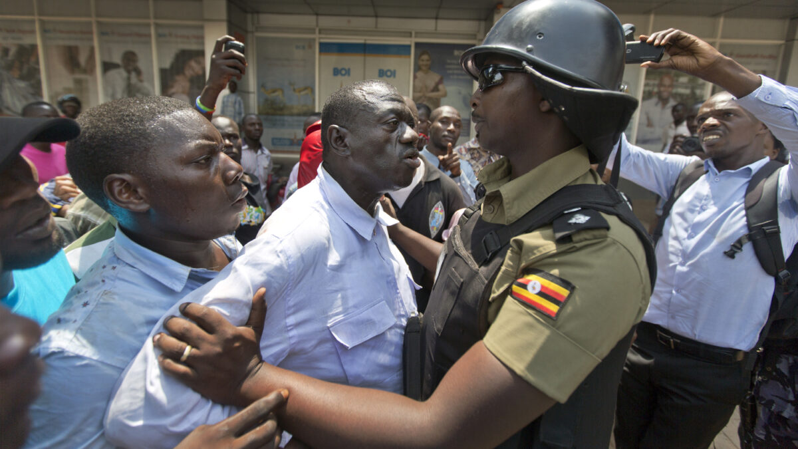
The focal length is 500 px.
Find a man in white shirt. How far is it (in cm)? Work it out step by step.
Pixel: (306, 275)
Edge pixels: (169, 444), (415, 134)
Size in the image = √((415 − 169)² + (444 − 134)²) = 396 px
Actual size ≈ 72.5 cm
Depth = focal length × actual size / size in the image = 500 × 72.5 / 396 = 91.5 cm
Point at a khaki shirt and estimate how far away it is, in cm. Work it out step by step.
Pixel: (580, 273)
Edge pixels: (546, 161), (566, 400)
Size in the image = √((566 − 546)² + (400 − 161)²) = 240 px
Actual size ≈ 33.3 cm
Depth = focal length × actual size / size in the image = 500 × 33.3 / 240 = 69.4 cm
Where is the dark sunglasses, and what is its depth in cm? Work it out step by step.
Pixel: (495, 74)
Edge pixels: (477, 82), (523, 67)
Size in the image = √((523 − 477)² + (82 − 67)²) = 48 px
Actual size ≈ 8.1 cm
Depth = focal length × actual size / size in the image = 500 × 8.1 / 48 = 84.4 cm
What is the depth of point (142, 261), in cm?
82.3
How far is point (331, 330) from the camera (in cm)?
88.4
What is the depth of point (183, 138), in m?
0.842
